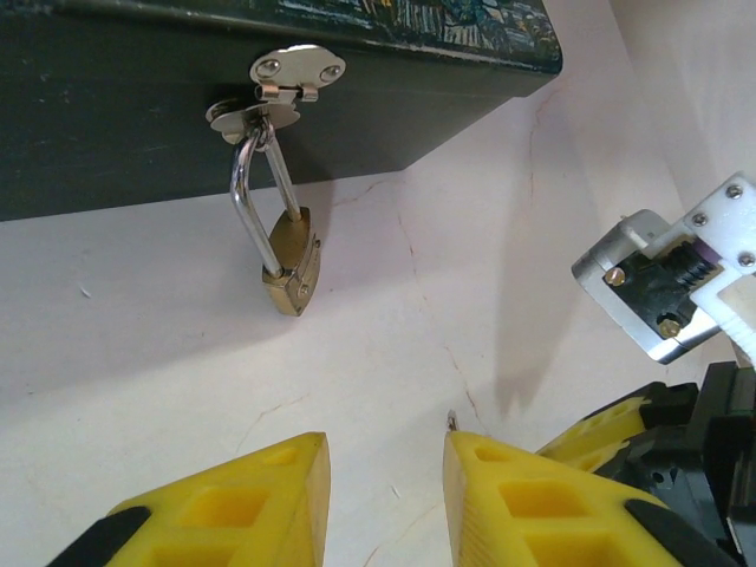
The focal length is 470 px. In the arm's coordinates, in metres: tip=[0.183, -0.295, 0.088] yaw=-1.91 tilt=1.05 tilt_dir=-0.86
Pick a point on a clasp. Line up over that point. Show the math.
Clasp: at (274, 93)
Going straight down, the gripper lands at: (239, 458)
Gap right in the picture ≈ -0.033 m (measured in the arm's xy plane; from this camera angle, the point appears right of the landing spot)
Gap up in the picture ≈ 0.072 m
Picture right, in the arm's axes = (cos(yaw), sin(yaw)) = (cos(-1.91), sin(-1.91)) = (-0.333, -0.943)
Picture up, in the arm's axes = (-sin(yaw), cos(yaw)) = (0.943, -0.333)
Move = gap right · picture right + gap up · picture up = -0.033 · (-0.333, -0.943) + 0.072 · (0.943, -0.333) = (0.079, 0.007) m
Target = tip + move = (0.183, -0.295) + (0.079, 0.007) = (0.262, -0.288) m
Length of the move = √(0.079² + 0.007²) = 0.079 m
Lined up before moving (within 0.02 m)? 0.079 ≥ 0.02, so no
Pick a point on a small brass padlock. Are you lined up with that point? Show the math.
Small brass padlock: at (289, 267)
Going straight down, the gripper lands at: (239, 458)
Gap right in the picture ≈ -0.002 m
Gap up in the picture ≈ 0.056 m
Picture right, in the arm's axes = (cos(yaw), sin(yaw)) = (cos(-1.91), sin(-1.91)) = (-0.333, -0.943)
Picture up, in the arm's axes = (-sin(yaw), cos(yaw)) = (0.943, -0.333)
Move = gap right · picture right + gap up · picture up = -0.002 · (-0.333, -0.943) + 0.056 · (0.943, -0.333) = (0.053, -0.017) m
Target = tip + move = (0.183, -0.295) + (0.053, -0.017) = (0.236, -0.312) m
Length of the move = √(0.053² + (-0.017)²) = 0.056 m
Lined up (within 0.02 m)? 0.056 ≥ 0.02, so no
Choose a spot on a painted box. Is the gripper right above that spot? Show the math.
Painted box: at (131, 131)
Going straight down, the gripper lands at: (239, 458)
Gap right in the picture ≈ -0.054 m
Gap up in the picture ≈ 0.066 m
Picture right, in the arm's axes = (cos(yaw), sin(yaw)) = (cos(-1.91), sin(-1.91)) = (-0.333, -0.943)
Picture up, in the arm's axes = (-sin(yaw), cos(yaw)) = (0.943, -0.333)
Move = gap right · picture right + gap up · picture up = -0.054 · (-0.333, -0.943) + 0.066 · (0.943, -0.333) = (0.080, 0.029) m
Target = tip + move = (0.183, -0.295) + (0.080, 0.029) = (0.263, -0.266) m
Length of the move = √(0.080² + 0.029²) = 0.085 m
Lined up (within 0.02 m)? 0.085 ≥ 0.02, so no
